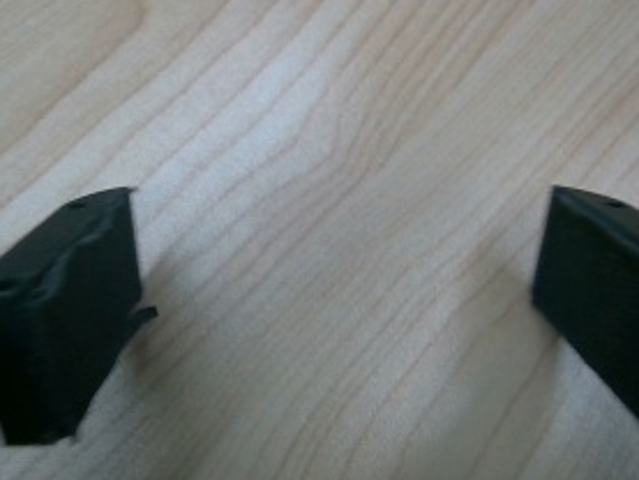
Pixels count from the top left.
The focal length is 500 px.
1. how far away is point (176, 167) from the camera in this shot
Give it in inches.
From where the picture was taken, point (176, 167) is about 4.4 inches away.
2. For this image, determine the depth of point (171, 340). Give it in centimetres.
Point (171, 340) sits 9.7 centimetres from the camera.
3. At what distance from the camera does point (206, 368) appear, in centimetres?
Looking through the camera, point (206, 368) is about 9.5 centimetres away.
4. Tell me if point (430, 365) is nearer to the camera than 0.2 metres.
Yes.
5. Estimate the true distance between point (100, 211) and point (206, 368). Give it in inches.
The direct distance between point (100, 211) and point (206, 368) works out to 1.4 inches.
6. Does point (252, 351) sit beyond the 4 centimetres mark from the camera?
Yes.
